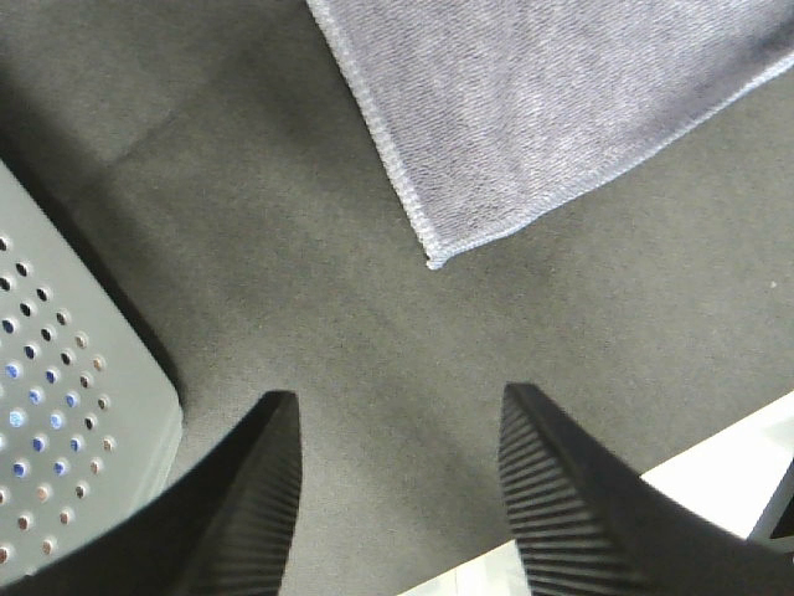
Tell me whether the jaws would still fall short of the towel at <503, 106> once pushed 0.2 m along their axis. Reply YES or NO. NO
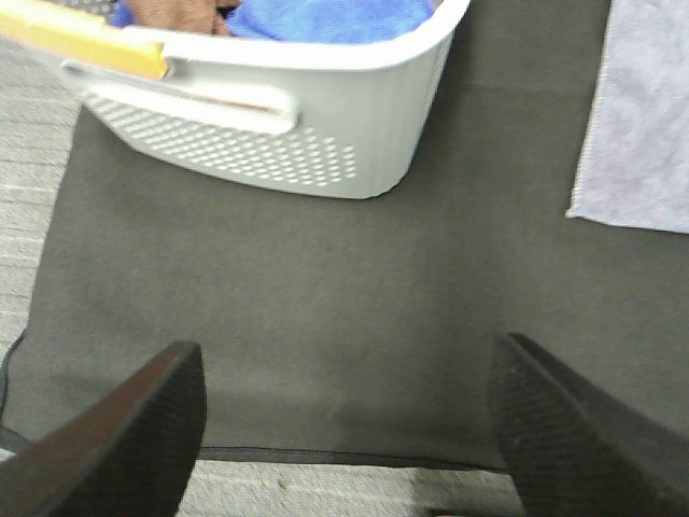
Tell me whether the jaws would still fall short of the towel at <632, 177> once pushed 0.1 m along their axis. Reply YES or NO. YES
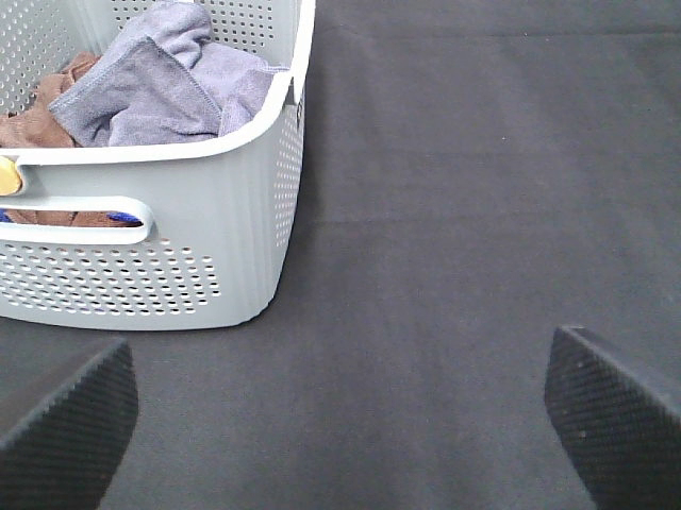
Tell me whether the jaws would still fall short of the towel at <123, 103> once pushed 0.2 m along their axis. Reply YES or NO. YES
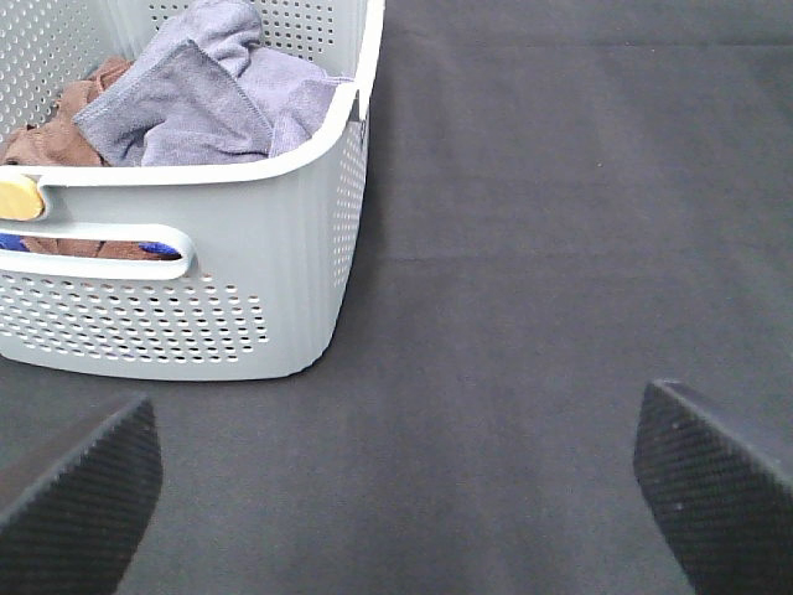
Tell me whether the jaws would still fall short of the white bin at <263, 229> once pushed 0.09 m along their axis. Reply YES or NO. YES
